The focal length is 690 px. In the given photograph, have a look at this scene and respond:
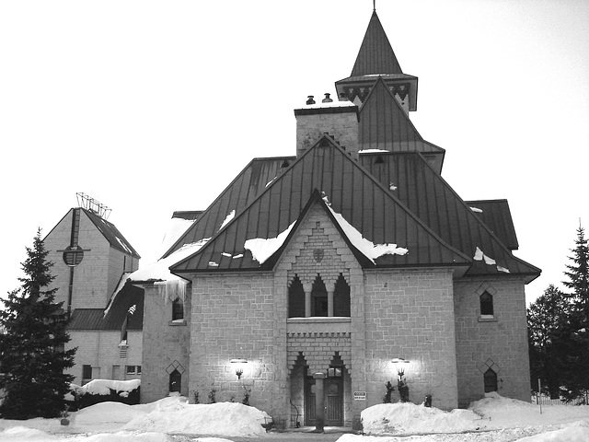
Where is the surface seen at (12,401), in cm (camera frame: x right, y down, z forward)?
(-1120, 718, 2755)

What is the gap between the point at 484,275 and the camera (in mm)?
30531

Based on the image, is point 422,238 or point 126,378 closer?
point 422,238

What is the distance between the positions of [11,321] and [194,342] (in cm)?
777

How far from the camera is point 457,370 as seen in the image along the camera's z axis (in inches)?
1188

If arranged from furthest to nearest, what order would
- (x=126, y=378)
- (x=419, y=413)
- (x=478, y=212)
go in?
(x=126, y=378) > (x=478, y=212) > (x=419, y=413)

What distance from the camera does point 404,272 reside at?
27.3 meters

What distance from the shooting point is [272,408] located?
27.0 m

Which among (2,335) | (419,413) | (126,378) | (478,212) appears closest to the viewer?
(419,413)

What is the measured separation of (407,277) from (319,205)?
14.8 ft

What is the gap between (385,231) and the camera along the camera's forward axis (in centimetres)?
2825

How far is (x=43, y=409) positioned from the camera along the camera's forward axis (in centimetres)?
2780

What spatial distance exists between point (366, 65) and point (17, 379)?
31.3 m

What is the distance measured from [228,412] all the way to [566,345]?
23.0 meters

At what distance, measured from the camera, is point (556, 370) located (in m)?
40.1

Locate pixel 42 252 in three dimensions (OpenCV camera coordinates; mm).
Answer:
(-11271, 1422, 31078)

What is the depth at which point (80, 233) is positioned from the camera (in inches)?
2099

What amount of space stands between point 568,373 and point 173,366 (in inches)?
823

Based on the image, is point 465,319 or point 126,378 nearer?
point 465,319

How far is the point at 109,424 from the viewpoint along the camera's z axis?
25969 mm

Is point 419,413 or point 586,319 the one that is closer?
point 419,413

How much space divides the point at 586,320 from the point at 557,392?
7.23 m

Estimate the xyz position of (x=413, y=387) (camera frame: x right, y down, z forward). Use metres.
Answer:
(4.53, 6.31, 26.38)
